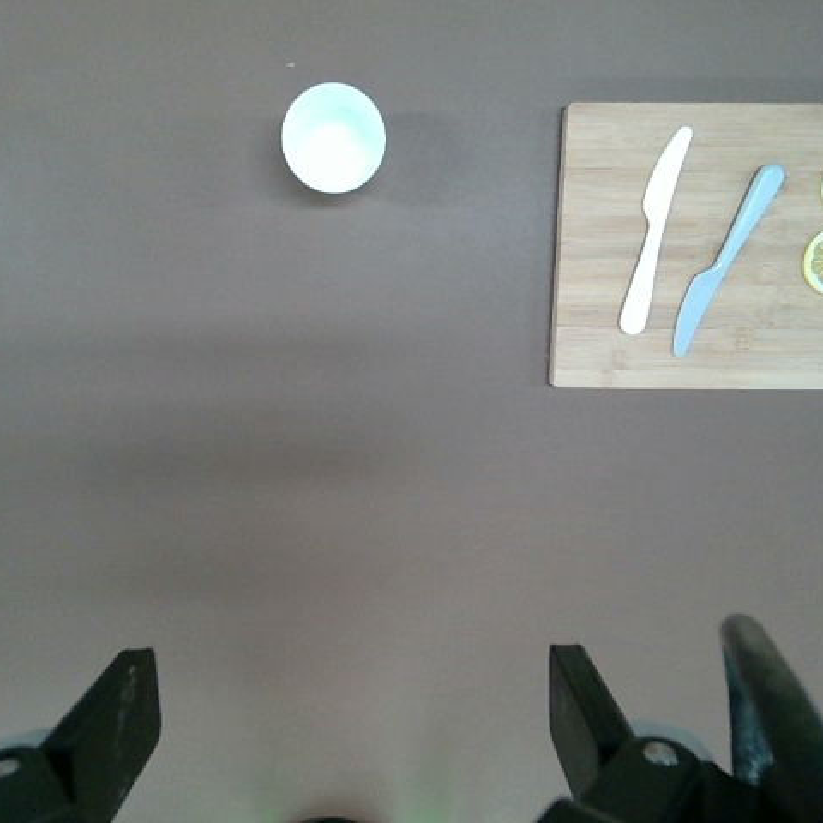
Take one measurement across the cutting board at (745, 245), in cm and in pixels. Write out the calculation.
True size: about 23.9 cm
Opposite edges: (744, 389), (747, 106)
Size in pixels = sqrt((747 - 744)^2 + (389 - 106)^2) = 283 px
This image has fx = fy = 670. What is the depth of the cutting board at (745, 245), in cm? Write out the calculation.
Depth = focal length * true size / size in pixels = 670 * 23.9 / 283 = 56.6 cm
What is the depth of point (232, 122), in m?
0.560
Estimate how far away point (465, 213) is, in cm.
57.5
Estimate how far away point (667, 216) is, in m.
0.563
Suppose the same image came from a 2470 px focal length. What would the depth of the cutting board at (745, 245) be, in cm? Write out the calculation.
Depth = focal length * true size / size in pixels = 2470 * 23.9 / 283 = 208.6 cm
